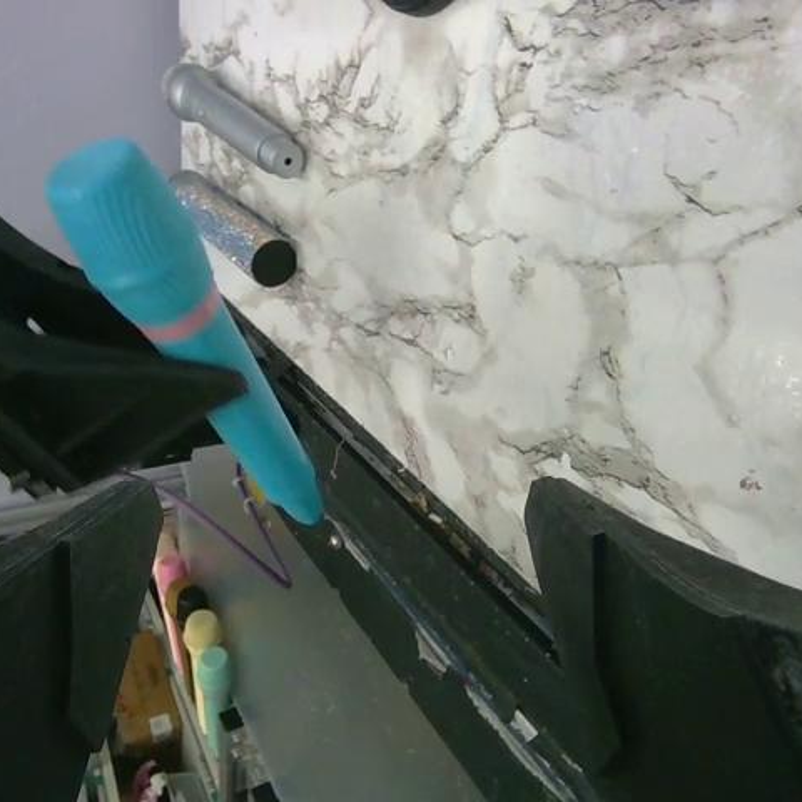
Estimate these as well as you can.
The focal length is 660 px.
### The blue tube @ column 127, row 229 stays put; to reach it, must the glittery tube @ column 228, row 226 move farther from the camera or closer to it? Format: JSON
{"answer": "closer"}

### Looking at this photo, which direction (right or left) should the gripper shift to line up with the blue tube @ column 127, row 229? Format: JSON
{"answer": "left"}

### Going sideways, which direction moves the gripper toward the glittery tube @ column 228, row 226: right or left? Format: JSON
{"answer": "left"}

